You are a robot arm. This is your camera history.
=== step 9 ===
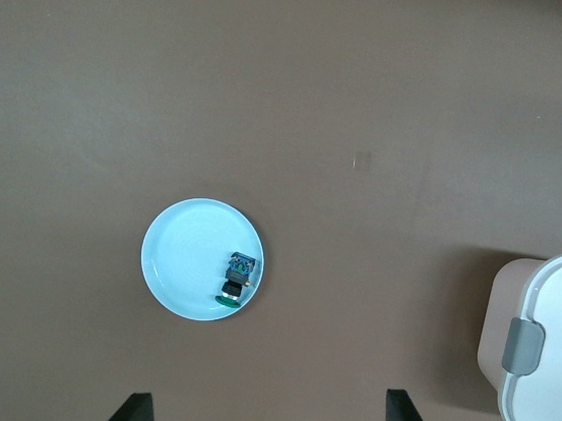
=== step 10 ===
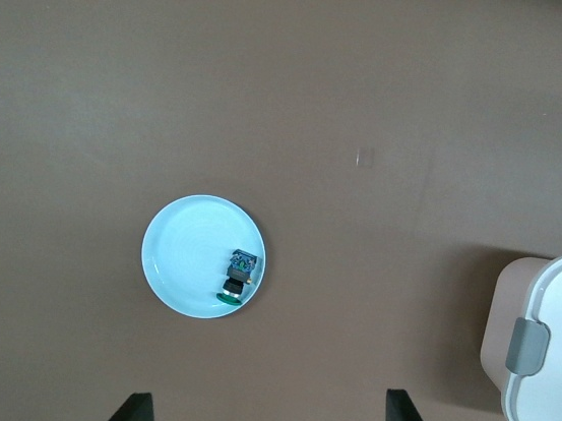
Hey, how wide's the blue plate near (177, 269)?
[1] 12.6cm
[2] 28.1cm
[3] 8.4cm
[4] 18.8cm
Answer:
4
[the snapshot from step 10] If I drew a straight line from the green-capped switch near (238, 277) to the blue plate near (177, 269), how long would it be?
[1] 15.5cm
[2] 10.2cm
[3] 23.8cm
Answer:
2
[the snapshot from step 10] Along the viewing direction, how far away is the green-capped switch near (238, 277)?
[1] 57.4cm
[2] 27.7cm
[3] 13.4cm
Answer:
1
